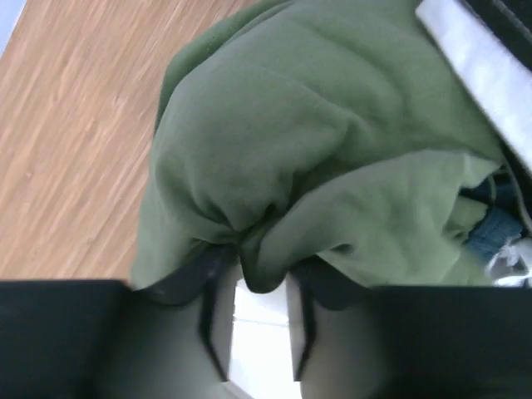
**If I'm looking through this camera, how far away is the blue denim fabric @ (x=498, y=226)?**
148 mm.

